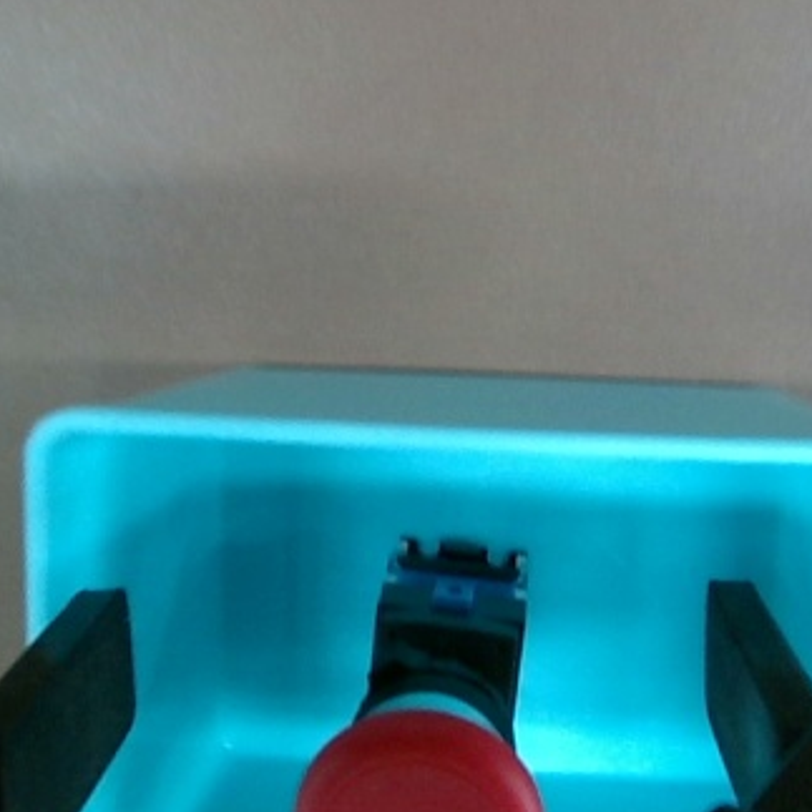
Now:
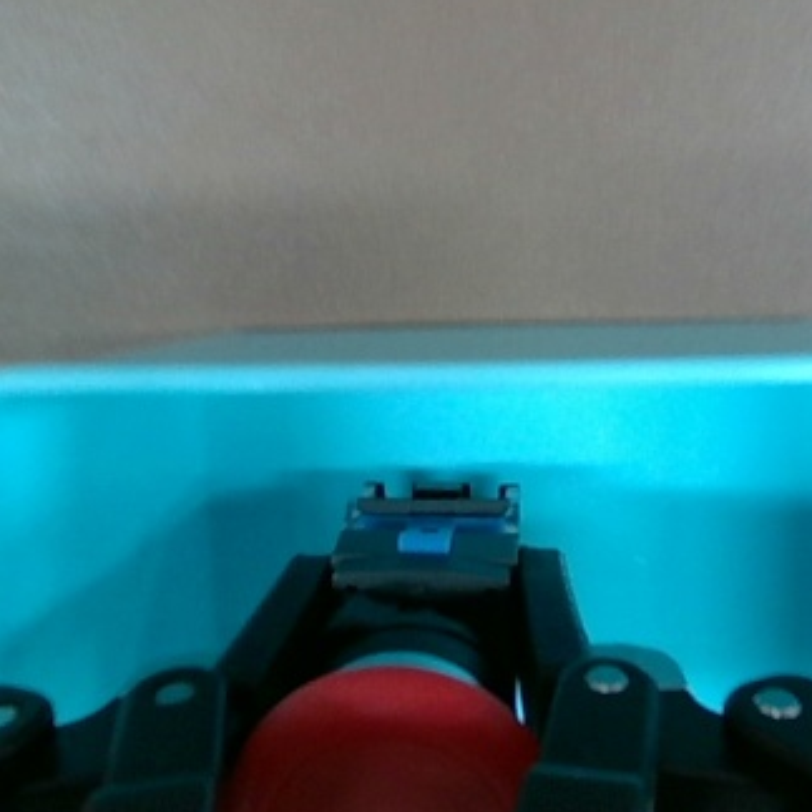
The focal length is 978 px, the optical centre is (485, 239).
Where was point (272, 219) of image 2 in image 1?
[293, 274]
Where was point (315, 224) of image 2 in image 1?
[331, 280]
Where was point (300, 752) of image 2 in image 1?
on the gripper
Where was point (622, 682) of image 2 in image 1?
on the gripper
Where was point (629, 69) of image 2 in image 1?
[613, 160]
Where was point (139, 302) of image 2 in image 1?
[172, 340]
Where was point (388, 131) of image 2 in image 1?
[399, 203]
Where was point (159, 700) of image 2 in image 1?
on the gripper
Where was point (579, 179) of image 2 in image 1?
[564, 254]
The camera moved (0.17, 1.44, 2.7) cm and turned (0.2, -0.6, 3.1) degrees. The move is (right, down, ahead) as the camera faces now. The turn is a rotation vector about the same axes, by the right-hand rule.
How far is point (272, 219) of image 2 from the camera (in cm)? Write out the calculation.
In image 1: (293, 274)
Lens distortion: small
Without the rotation = (293, 274) rotated by (-0.2, 0.6, -3.1) degrees = (306, 287)
Shift in y = 287 - 219 = 68 px
Pixels from centre = 287 - 239 = 48 px
Depth = (focal length * move down - pixels from centre * move ahead) / shift = (978 * 1.44 - 48 * 2.7) / 68 = (1408.32 - 129.6) / 68 = 1278.72 / 68 = 18.8 cm
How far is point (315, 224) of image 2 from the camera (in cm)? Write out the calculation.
In image 1: (331, 280)
Lens distortion: small
Without the rotation = (331, 280) rotated by (-0.2, 0.6, -3.1) degrees = (344, 291)
Shift in y = 291 - 224 = 67 px
Pixels from centre = 291 - 239 = 52 px
Depth = (focal length * move down - pixels from centre * move ahead) / shift = (978 * 1.44 - 52 * 2.7) / 67 = (1408.32 - 140.4) / 67 = 1267.92 / 67 = 18.9 cm
